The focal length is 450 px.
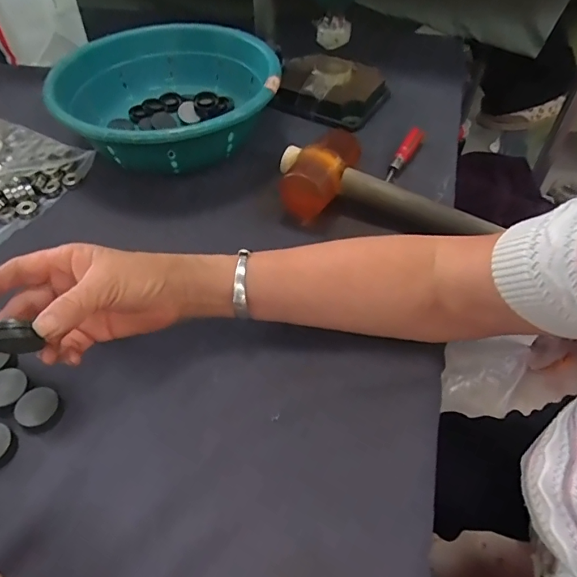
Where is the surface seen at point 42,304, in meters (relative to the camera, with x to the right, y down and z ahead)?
(-0.181, 0.012, 0.320)

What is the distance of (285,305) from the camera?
350mm

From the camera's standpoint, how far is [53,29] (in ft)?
2.29

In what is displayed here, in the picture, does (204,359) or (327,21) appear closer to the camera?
(204,359)

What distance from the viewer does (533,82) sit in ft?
3.67

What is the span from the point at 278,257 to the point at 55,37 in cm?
62.3

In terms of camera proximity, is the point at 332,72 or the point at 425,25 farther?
the point at 425,25

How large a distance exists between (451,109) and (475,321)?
413mm

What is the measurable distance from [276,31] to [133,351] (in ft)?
1.68

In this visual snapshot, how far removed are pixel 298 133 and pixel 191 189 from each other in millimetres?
195

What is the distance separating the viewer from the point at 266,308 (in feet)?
1.15

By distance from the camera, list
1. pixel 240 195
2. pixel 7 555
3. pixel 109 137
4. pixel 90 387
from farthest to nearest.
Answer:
pixel 240 195 > pixel 109 137 > pixel 90 387 > pixel 7 555

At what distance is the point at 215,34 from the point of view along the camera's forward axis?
0.59 m

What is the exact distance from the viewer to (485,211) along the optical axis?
2.991 feet

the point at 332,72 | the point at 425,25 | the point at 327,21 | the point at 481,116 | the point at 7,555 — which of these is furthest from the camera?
the point at 481,116

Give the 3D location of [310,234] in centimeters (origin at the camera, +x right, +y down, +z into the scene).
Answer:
(2.2, -5.8, 48.2)

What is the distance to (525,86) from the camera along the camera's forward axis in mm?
1130

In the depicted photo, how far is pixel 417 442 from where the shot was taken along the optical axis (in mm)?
332

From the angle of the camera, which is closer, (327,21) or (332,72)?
(327,21)

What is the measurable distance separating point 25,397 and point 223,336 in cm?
16.0

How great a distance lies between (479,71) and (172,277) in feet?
3.66

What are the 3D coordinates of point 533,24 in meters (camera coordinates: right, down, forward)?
(0.389, -0.420, 0.746)

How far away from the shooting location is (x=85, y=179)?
53.0cm
